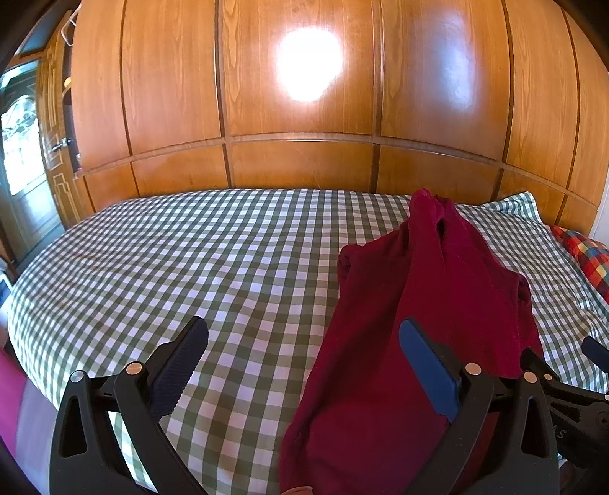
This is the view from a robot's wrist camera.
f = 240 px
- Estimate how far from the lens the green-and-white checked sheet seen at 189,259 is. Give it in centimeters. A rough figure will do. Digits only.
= 36
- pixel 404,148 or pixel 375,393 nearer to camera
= pixel 375,393
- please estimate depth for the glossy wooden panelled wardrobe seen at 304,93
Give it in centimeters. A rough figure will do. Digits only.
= 49
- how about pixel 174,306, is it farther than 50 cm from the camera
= no
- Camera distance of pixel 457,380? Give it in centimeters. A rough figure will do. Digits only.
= 6
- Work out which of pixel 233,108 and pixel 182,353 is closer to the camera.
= pixel 182,353
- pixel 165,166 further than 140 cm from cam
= no
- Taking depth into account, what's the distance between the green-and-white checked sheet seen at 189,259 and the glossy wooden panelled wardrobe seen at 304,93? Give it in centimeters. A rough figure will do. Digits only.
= 45
